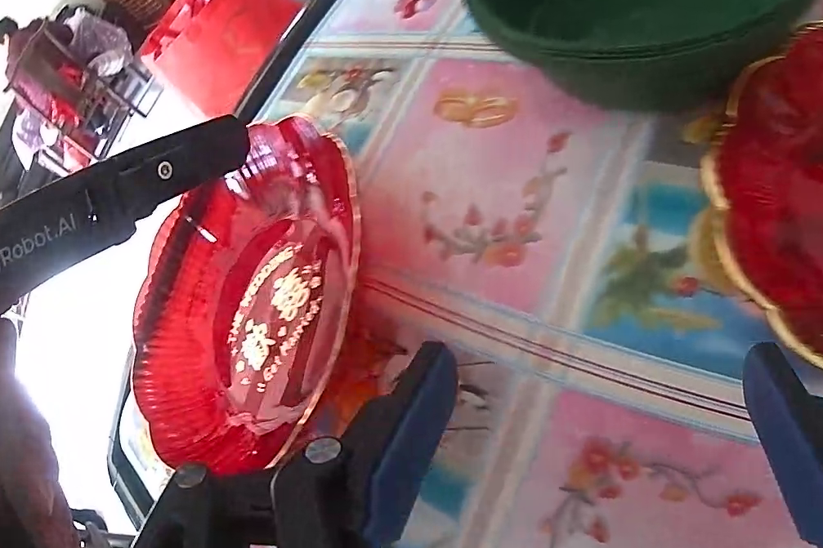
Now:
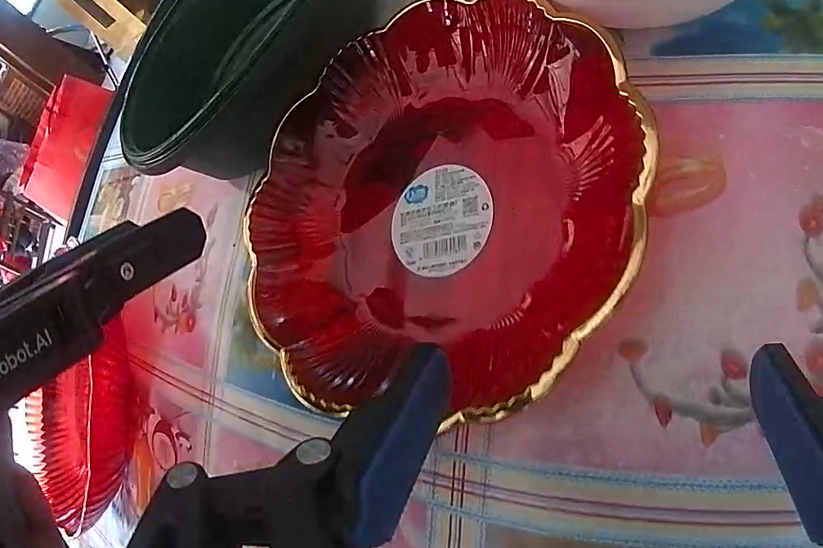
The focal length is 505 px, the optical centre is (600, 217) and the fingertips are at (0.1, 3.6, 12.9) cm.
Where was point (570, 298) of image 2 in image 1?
out of view
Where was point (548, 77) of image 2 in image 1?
out of view
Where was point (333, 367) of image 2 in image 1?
[822, 328]
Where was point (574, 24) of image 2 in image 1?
out of view
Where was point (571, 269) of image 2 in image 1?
out of view
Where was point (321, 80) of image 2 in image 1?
[787, 52]
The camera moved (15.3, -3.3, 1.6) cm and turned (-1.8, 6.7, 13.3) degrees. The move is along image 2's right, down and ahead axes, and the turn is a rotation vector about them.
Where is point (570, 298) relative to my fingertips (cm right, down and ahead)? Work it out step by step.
Same point in image 1: out of view, so can't triangulate
Estimated depth ≈ 14.0 cm
Right of the camera = (x - centre x) · depth / focal length = (570 - 600) · 14.0 / 505 = -0.8 cm
Down from the camera = (y - centre y) · depth / focal length = (298 - 217) · 14.0 / 505 = 2.2 cm
Offset = (right, down, depth) - fingertips = (-0.8, 2.2, 14.0) - (0.1, 3.6, 12.9) = (-0.9, -1.4, 1.1) cm
Between the fingers? maybe
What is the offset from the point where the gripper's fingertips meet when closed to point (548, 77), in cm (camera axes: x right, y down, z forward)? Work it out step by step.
Same point in image 1: out of view, so can't triangulate
Estimated depth ≈ 16.7 cm
Right of the camera ≈ -1.8 cm
Down from the camera ≈ -4.8 cm
Offset = (right, down, depth) - fingertips = (-1.8, -4.8, 16.7) - (0.1, 3.6, 12.9) = (-1.9, -8.4, 3.8) cm
Between the fingers? no
